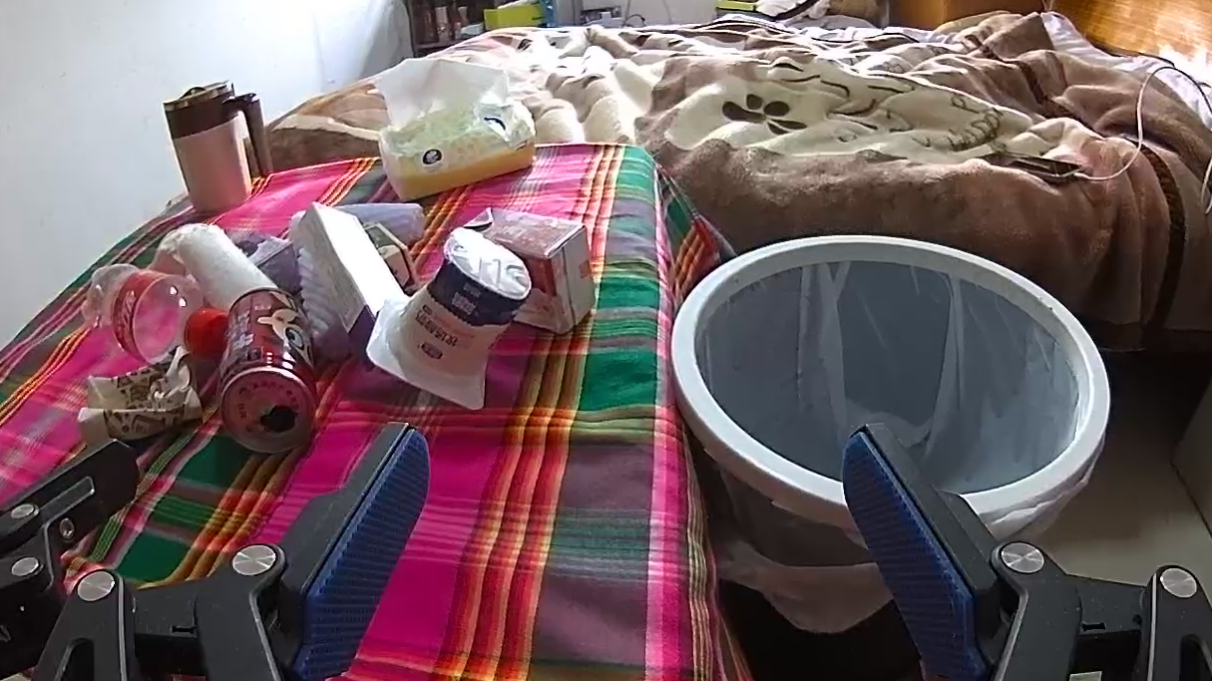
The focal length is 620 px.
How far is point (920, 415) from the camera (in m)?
0.409
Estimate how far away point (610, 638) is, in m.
0.171
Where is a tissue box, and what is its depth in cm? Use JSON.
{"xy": [553, 248], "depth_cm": 30.8}
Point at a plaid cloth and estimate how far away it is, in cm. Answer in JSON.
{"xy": [547, 676], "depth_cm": 15.9}
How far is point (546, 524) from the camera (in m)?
0.217
